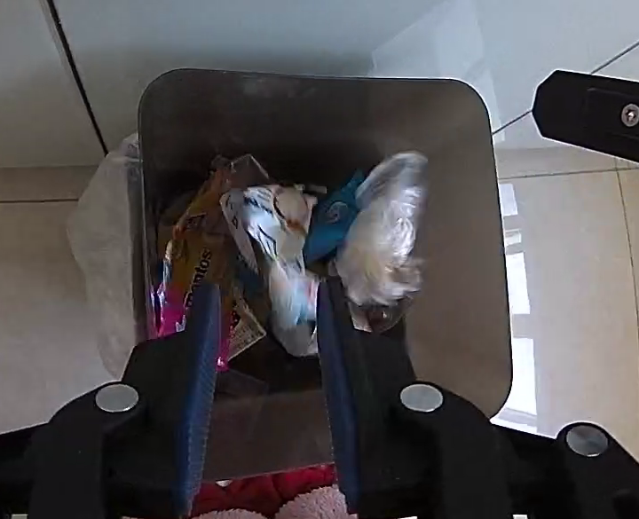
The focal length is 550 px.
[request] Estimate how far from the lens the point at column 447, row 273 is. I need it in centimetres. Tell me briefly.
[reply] About 33.6 cm.
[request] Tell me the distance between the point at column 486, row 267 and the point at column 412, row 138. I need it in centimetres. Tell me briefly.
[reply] Close to 9.8 cm.
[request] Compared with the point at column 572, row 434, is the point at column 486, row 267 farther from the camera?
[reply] yes
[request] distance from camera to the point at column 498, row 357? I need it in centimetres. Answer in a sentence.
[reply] The camera is 29.9 cm from the point at column 498, row 357.
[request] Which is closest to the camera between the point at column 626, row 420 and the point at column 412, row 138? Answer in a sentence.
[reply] I'd say the point at column 412, row 138.
